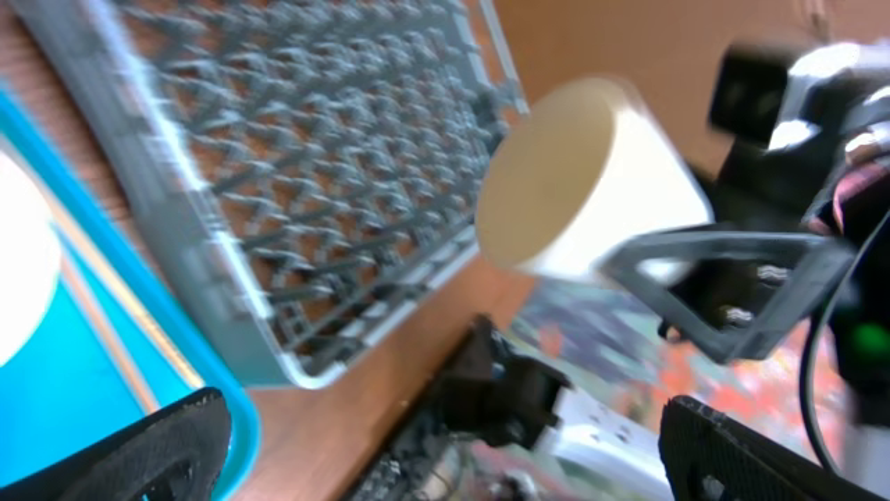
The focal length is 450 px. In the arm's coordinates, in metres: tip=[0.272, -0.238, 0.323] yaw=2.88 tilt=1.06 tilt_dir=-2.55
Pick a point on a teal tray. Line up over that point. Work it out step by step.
Teal tray: pixel (70, 404)
Spot straight below the gripper: (71, 379)
Error right in the image ≈ 0.002 m
Error up in the image ≈ -0.016 m
Image right, in the arm's axes = (cos(yaw), sin(yaw)) = (cos(2.88), sin(2.88)) = (-0.966, 0.259)
Image up, in the arm's axes = (-sin(yaw), cos(yaw)) = (-0.259, -0.966)
Move = error right × image right + error up × image up = 0.002 × (-0.966, 0.259) + (-0.016) × (-0.259, -0.966) = (0.002, 0.016) m
Target = tip + move = (0.272, -0.238) + (0.002, 0.016) = (0.274, -0.222) m
Length of the move = √(0.002² + 0.016²) = 0.016 m
Lined up to begin with (within 0.02 m)? 0.016 < 0.02, so yes
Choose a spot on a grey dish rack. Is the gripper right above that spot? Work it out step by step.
Grey dish rack: pixel (295, 118)
Spot straight below the gripper: (71, 379)
Error right in the image ≈ 0.134 m
Error up in the image ≈ 0.253 m
Image right, in the arm's axes = (cos(yaw), sin(yaw)) = (cos(2.88), sin(2.88)) = (-0.966, 0.259)
Image up, in the arm's axes = (-sin(yaw), cos(yaw)) = (-0.259, -0.966)
Move = error right × image right + error up × image up = 0.134 × (-0.966, 0.259) + 0.253 × (-0.259, -0.966) = (-0.195, -0.210) m
Target = tip + move = (0.272, -0.238) + (-0.195, -0.210) = (0.077, -0.448) m
Length of the move = √((-0.195)² + (-0.210)²) = 0.287 m
Lined up (within 0.02 m)? 0.287 ≥ 0.02, so no
